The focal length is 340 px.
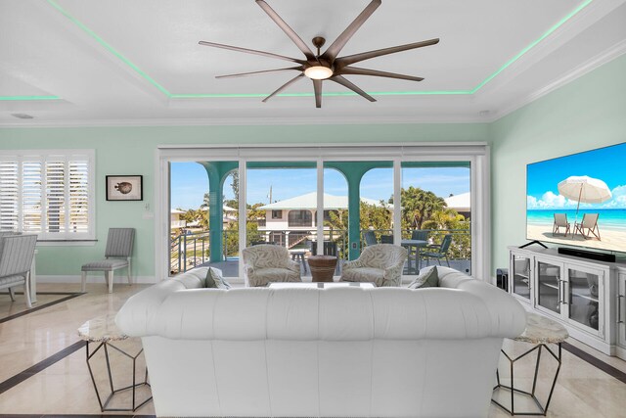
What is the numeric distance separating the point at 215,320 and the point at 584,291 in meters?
3.18

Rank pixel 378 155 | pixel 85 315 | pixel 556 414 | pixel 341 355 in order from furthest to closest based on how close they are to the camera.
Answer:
pixel 378 155 → pixel 85 315 → pixel 556 414 → pixel 341 355

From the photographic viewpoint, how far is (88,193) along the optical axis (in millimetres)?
5543

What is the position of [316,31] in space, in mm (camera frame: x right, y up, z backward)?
(32, 1646, -3152)

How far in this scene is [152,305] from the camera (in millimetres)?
1593

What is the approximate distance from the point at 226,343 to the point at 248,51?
205 centimetres

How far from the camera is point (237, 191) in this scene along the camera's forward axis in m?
5.54

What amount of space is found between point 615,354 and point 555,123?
2427 mm

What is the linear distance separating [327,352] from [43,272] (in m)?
5.99

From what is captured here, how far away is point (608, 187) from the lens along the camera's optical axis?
2.96 metres

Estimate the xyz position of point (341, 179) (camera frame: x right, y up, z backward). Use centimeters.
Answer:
(47, 48, -549)

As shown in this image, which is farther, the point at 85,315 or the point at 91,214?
the point at 91,214

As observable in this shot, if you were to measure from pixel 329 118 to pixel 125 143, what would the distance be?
3.32 m

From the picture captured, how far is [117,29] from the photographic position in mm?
3070

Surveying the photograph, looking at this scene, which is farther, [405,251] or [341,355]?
[405,251]

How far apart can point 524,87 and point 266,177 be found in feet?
12.2

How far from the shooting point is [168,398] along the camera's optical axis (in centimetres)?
173

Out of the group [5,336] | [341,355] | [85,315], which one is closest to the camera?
[341,355]

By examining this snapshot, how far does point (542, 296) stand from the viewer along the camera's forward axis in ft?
11.6

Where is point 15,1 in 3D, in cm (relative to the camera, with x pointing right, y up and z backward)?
(-217, 151, -247)

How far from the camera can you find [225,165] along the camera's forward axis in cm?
556

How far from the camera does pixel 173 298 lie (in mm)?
1616
